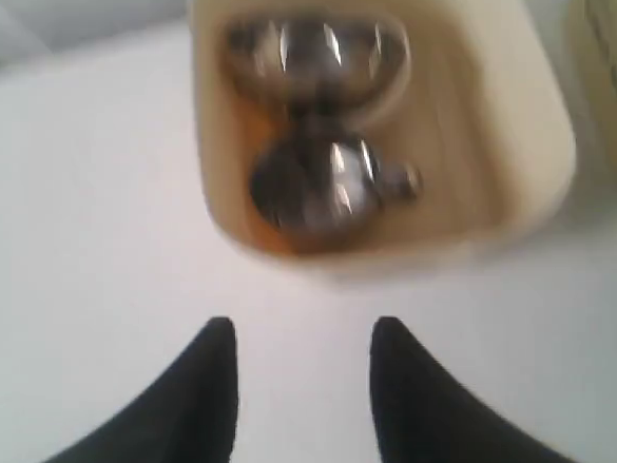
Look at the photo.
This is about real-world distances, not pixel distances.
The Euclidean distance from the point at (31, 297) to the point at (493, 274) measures 0.348 m.
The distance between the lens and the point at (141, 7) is 0.480 m.
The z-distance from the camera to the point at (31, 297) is 0.407 m.
